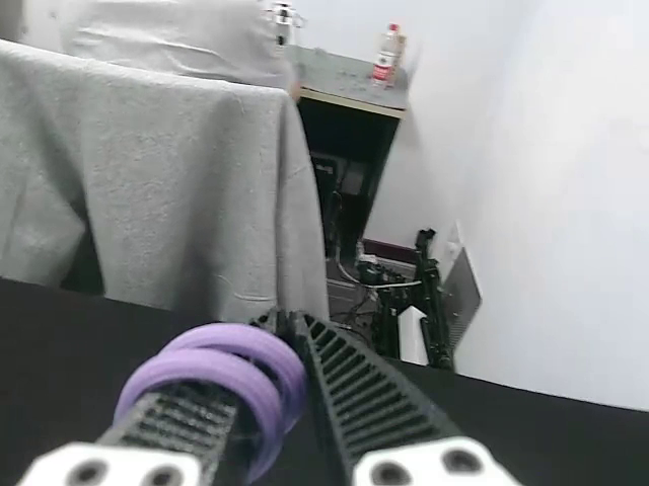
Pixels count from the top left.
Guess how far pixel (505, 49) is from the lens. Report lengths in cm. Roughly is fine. 145 cm
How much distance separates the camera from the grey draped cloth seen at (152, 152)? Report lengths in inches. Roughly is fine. 24 in
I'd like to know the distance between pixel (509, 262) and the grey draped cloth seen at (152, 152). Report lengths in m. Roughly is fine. 0.89 m
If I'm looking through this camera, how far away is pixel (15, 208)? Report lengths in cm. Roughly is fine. 61 cm
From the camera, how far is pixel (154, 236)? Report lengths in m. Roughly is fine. 0.65 m
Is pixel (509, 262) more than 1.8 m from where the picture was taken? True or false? false
